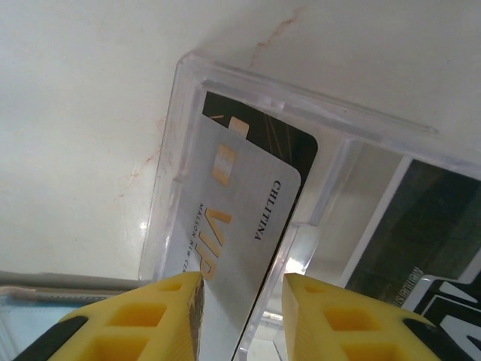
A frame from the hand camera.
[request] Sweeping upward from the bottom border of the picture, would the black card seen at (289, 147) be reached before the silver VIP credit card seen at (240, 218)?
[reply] no
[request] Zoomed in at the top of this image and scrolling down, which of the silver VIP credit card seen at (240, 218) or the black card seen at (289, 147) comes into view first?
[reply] the black card
